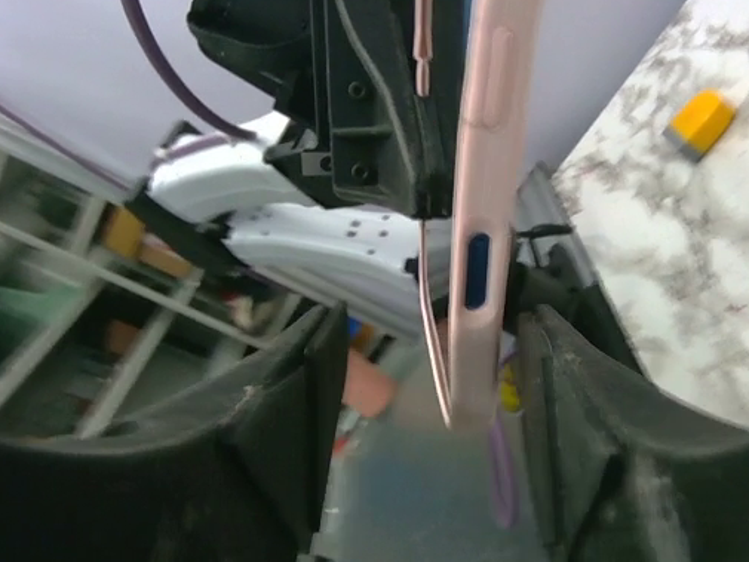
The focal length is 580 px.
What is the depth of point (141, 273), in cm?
238.7
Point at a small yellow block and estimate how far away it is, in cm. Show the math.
Position in the image: (702, 120)
Opposite edges: (678, 146), (724, 100)
Size in pixels = √((724 - 678)² + (146 - 100)²) = 65 px
True size ≈ 4.8 cm
Depth = focal length × true size / size in pixels = 580 × 4.8 / 65 = 42.8 cm
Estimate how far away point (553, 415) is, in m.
0.094
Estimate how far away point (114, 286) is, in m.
2.418
